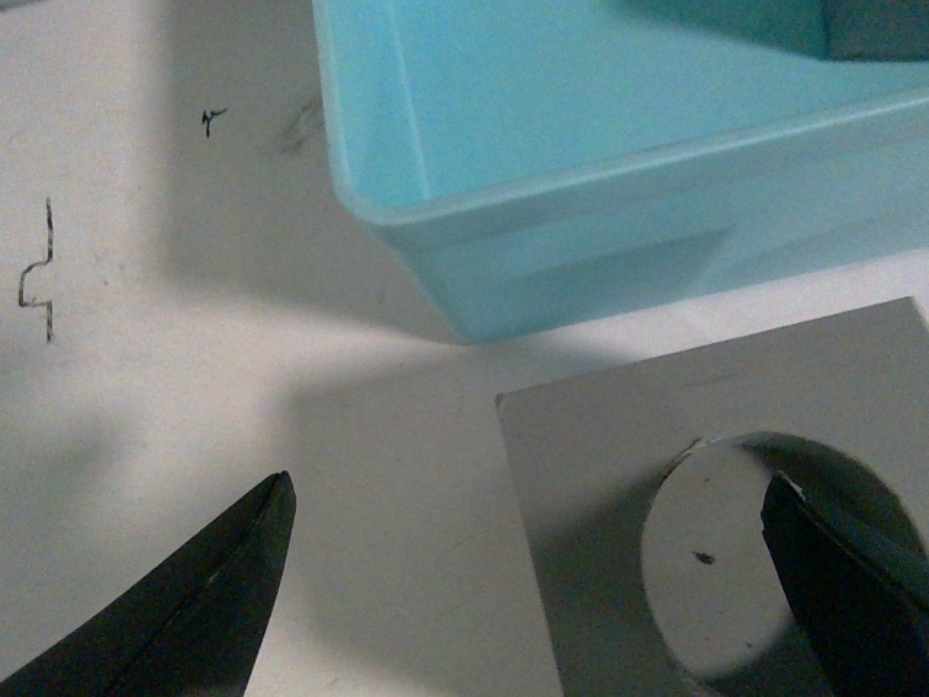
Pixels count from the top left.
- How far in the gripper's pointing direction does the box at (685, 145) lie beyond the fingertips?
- 3.5cm forward.
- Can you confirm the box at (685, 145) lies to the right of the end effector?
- yes
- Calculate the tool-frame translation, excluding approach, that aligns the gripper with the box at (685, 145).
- 3.2cm right, 5.0cm up.
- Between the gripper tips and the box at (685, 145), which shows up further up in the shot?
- The box at (685, 145).
